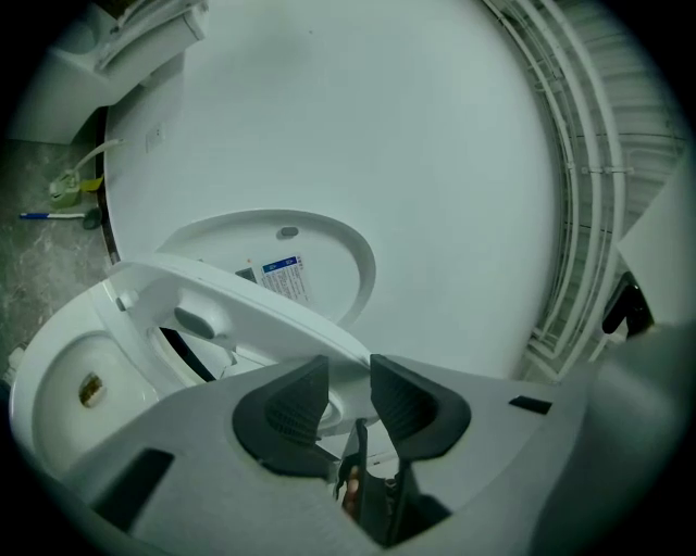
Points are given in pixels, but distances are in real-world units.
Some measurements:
distance from point column 283, row 135 to point column 388, row 188 is roughly 309 millimeters
The depth of point column 480, row 193 is 445 millimeters.
From the camera's viewpoint, the closer of point column 258, row 188 and point column 388, row 188 is point column 258, row 188.
